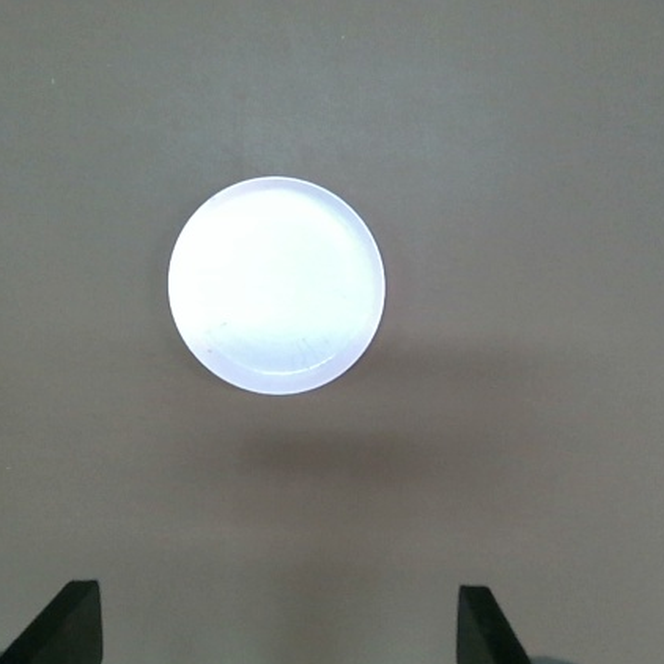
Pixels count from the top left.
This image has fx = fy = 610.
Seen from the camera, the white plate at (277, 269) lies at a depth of five hundred twenty-seven millimetres.
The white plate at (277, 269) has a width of one hundred eighty-four millimetres.
